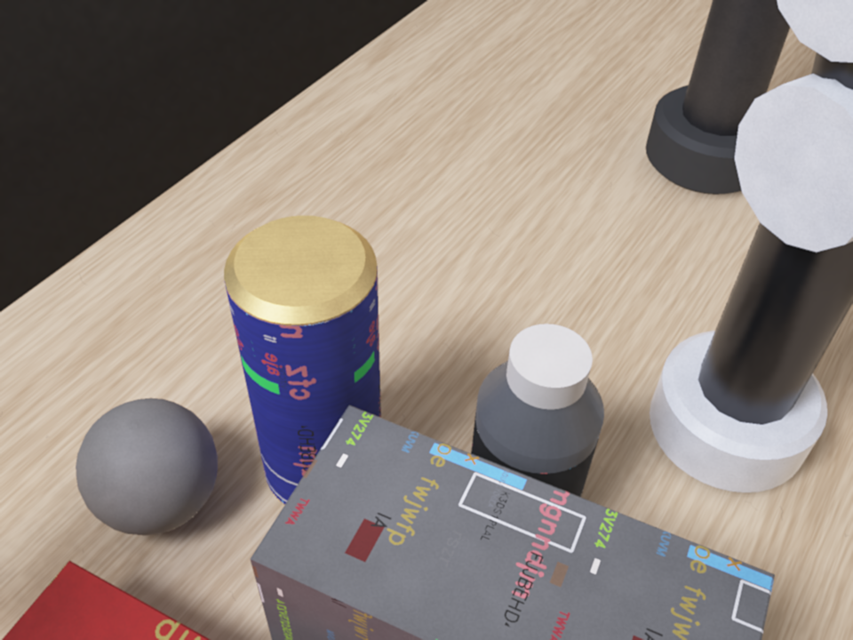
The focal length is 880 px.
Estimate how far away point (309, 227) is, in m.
0.313
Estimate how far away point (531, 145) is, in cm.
56.8
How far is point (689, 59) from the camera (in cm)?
64.1
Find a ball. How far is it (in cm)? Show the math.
Position in the image: (147, 467)
Edge pixels: (75, 467), (217, 467)
Size in pixels = 217 - 75 = 142 px
True size ≈ 5.5 cm
Distance = focal length × true size / size in pixels = 880 × 5.5 / 142 = 34.1 cm
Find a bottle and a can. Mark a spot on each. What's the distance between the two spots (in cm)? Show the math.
Bottle: at (541, 409), depth ≈ 32.0 cm
Can: at (304, 336), depth ≈ 29.2 cm
Difference in the image plane ≈ 8.7 cm
Depth difference = 32.0 - 29.2 = 2.8 cm
Total distance = √(difference in the image plane² + depth difference²) = √(8.7² + 2.8²) = 9.1 cm
